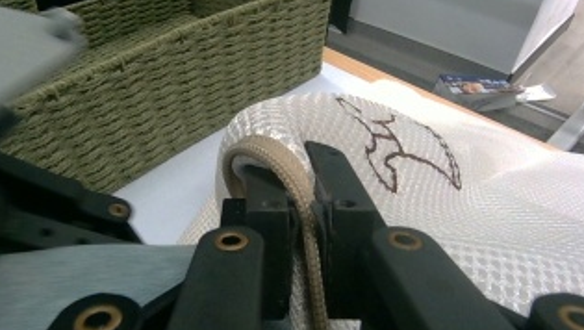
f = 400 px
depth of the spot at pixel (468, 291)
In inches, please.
I'd say 2.4 in.
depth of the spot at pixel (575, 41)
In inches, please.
I'd say 74.2 in.
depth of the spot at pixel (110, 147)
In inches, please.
I'd say 12.5 in.
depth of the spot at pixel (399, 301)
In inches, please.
I'd say 2.4 in.
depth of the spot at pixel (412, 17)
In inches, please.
I'd say 65.9 in.
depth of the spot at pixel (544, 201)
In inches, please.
I'd say 11.4 in.
